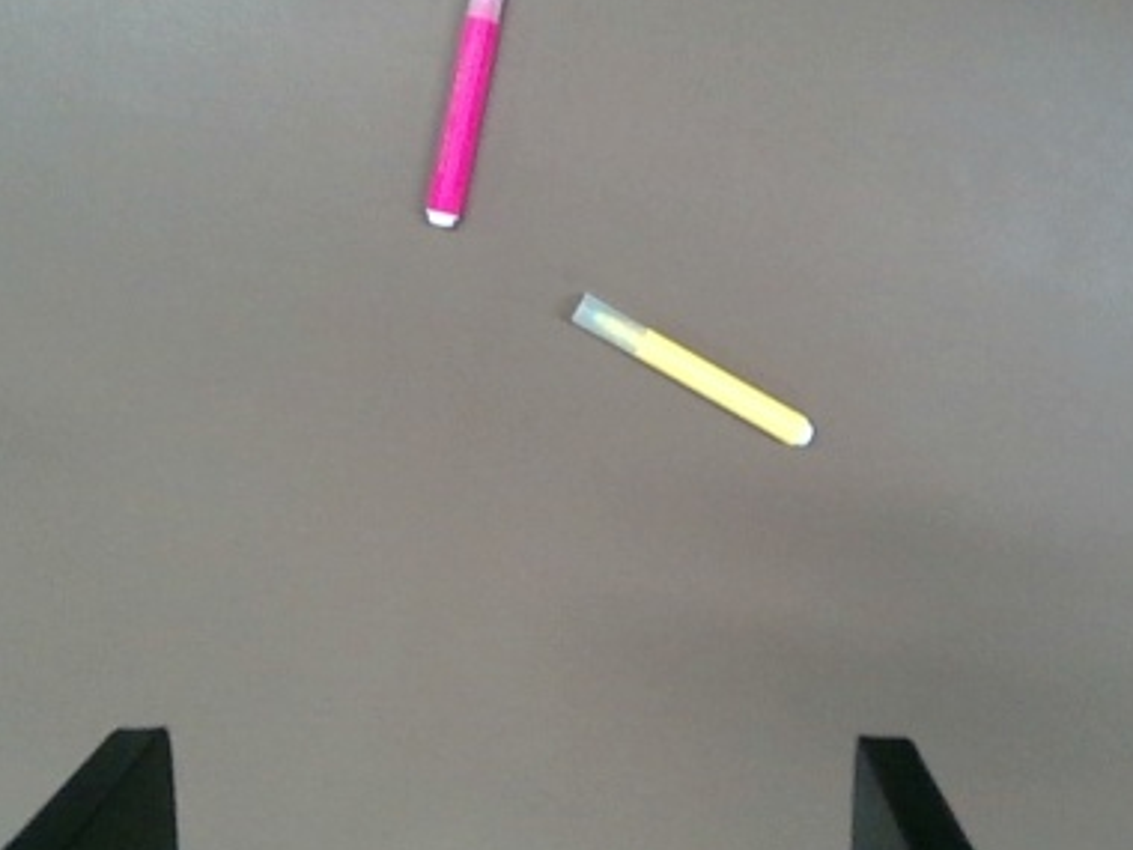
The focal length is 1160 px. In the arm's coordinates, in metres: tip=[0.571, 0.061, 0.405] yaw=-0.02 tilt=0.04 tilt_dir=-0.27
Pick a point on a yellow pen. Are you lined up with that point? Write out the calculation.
Yellow pen: pixel (606, 323)
Where the gripper would land: (541, 362)
Gap right in the image ≈ 0.032 m
Gap up in the image ≈ 0.020 m
Image right, in the arm's axes = (cos(yaw), sin(yaw)) = (cos(-0.02), sin(-0.02)) = (1.000, -0.020)
Image up, in the arm's axes = (-sin(yaw), cos(yaw)) = (0.020, 1.000)
Move = gap right × image right + gap up × image up = 0.032 × (1.000, -0.020) + 0.020 × (0.020, 1.000) = (0.032, 0.019) m
Target = tip + move = (0.571, 0.061) + (0.032, 0.019) = (0.603, 0.080) m
Distance to move = √(0.032² + 0.019²) = 0.037 m
Lined up (within 0.02 m)? 0.037 ≥ 0.02, so no
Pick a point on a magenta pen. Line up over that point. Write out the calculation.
Magenta pen: pixel (454, 162)
Where the gripper would land: (541, 362)
Gap right in the image ≈ -0.040 m
Gap up in the image ≈ 0.098 m
Image right, in the arm's axes = (cos(yaw), sin(yaw)) = (cos(-0.02), sin(-0.02)) = (1.000, -0.020)
Image up, in the arm's axes = (-sin(yaw), cos(yaw)) = (0.020, 1.000)
Move = gap right × image right + gap up × image up = -0.040 × (1.000, -0.020) + 0.098 × (0.020, 1.000) = (-0.038, 0.099) m
Target = tip + move = (0.571, 0.061) + (-0.038, 0.099) = (0.533, 0.160) m
Distance to move = √((-0.038)² + 0.099²) = 0.106 m
Lined up before the move (within 0.02 m)? 0.106 ≥ 0.02, so no
